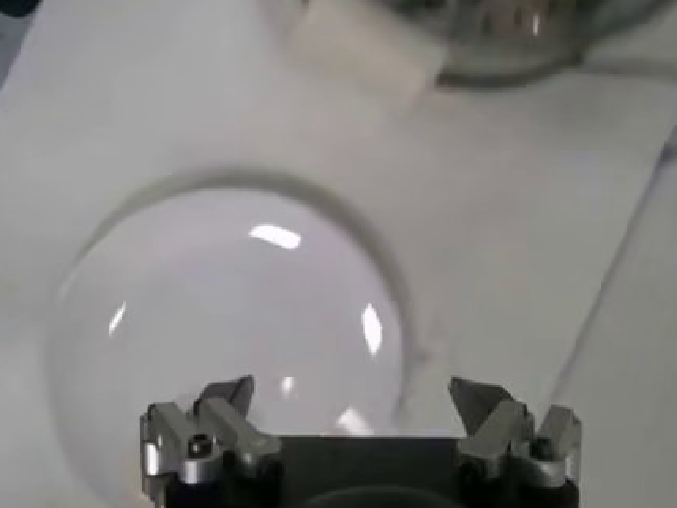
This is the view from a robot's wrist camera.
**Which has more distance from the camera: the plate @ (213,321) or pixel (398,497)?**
The plate @ (213,321), it's more distant.

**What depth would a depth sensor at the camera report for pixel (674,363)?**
The depth is 49.8 cm.

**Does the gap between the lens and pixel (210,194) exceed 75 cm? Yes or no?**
no

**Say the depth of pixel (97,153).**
Roughly 43.5 cm.

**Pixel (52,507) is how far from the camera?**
That's 43.9 cm.

